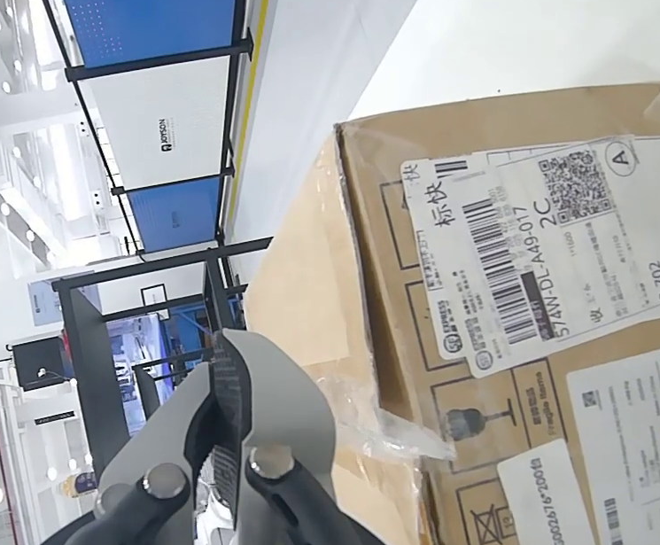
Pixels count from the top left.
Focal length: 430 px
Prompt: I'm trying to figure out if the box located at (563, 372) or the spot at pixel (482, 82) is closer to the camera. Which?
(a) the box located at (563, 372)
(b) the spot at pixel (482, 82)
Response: a

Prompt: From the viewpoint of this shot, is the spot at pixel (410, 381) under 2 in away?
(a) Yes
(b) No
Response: b

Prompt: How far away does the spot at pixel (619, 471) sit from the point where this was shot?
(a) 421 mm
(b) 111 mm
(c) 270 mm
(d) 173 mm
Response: d

